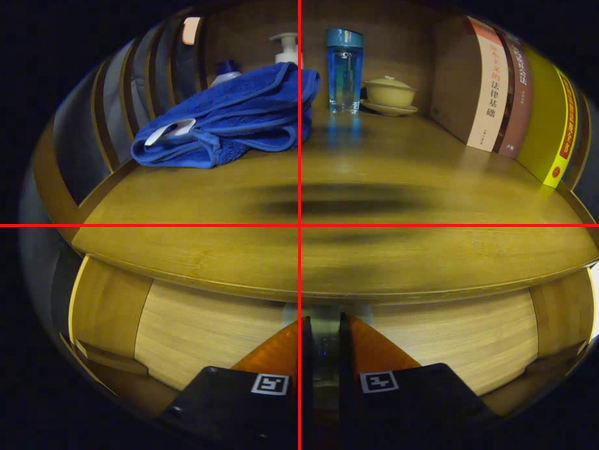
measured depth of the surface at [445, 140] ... 0.190 m
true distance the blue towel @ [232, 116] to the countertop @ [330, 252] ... 0.140 m
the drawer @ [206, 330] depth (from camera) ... 0.159 m
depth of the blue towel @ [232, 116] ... 0.141 m
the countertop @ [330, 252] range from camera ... 0.088 m
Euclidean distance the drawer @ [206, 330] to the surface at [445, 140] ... 0.347 m
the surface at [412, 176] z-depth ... 0.128 m
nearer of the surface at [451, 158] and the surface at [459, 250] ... the surface at [459, 250]
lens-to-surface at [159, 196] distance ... 0.144 m
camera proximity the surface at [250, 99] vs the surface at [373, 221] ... the surface at [373, 221]
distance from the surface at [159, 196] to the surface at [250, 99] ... 0.114 m
